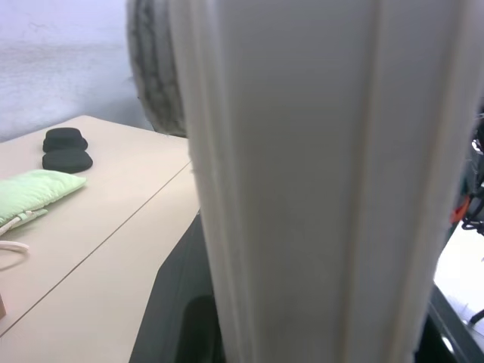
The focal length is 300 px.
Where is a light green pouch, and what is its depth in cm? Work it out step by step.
Pixel: (34, 193)
Endpoints: (26, 172), (46, 213)
Span in the image = √((46 - 26)² + (213 - 172)²) = 46 px
True span ≈ 6.8 cm
Depth = focal length × true span / span in the image = 300 × 6.8 / 46 = 44.3 cm
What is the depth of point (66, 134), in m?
0.603
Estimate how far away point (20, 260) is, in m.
0.351
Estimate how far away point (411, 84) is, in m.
0.049
